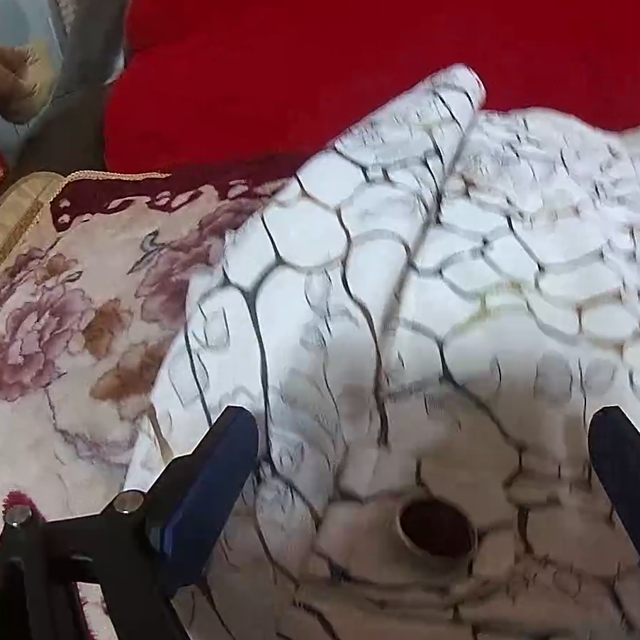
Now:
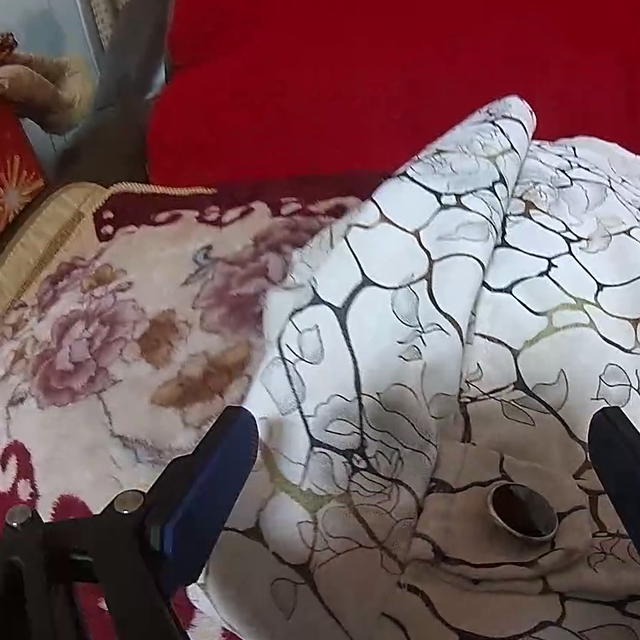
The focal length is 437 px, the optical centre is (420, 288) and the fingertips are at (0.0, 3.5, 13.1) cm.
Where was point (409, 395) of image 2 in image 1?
[312, 387]
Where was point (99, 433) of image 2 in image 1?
[44, 428]
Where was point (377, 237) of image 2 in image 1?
[295, 214]
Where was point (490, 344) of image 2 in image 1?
[413, 331]
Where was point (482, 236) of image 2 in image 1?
[408, 212]
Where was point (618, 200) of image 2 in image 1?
[569, 175]
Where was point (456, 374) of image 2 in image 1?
[369, 365]
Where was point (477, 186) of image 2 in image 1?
[406, 157]
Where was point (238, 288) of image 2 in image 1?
[179, 274]
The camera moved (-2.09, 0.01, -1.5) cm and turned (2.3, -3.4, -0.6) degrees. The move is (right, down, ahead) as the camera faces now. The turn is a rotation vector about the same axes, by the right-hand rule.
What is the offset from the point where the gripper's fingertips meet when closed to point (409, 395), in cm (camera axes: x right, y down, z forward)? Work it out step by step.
Same point in image 1: (312, 387)
Lens distortion: small
With the camera's turn undone = (312, 387) rotated by (-2.3, 3.4, 0.6) degrees = (337, 403)
Disparity in x = 337 - 409 = -72 px
Pixels from centre = 337 - 420 = -83 px
Depth = (focal length * move right - pixels from centre * move ahead) / disparity = (437 * (-2.09) - (-83) * (-1.5)) / (-72) = (-913.33 - 124.5) / (-72) = -1037.83 / (-72) = 14.4 cm
Right of the camera = (x - centre x) * depth / focal length = (409 - 420) * 14.4 / 437 = -0.4 cm
Down from the camera = (y - centre y) * depth / focal length = (395 - 288) * 14.4 / 437 = 3.5 cm
Offset = (right, down, depth) - fingertips = (-0.4, 3.5, 14.4) - (0.0, 3.5, 13.1) = (-0.4, 0.0, 1.3) cm
Between the fingers? maybe
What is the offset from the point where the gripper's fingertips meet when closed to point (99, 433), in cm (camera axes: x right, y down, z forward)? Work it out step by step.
Same point in image 1: (44, 428)
Lens distortion: too large to triangulate
Depth ~ 20.7 cm
Right of the camera ~ -20.0 cm
Down from the camera ~ 9.1 cm
Offset = (right, down, depth) - fingertips = (-20.0, 9.1, 20.7) - (0.0, 3.5, 13.1) = (-20.0, 5.6, 7.6) cm
Between the fingers? no
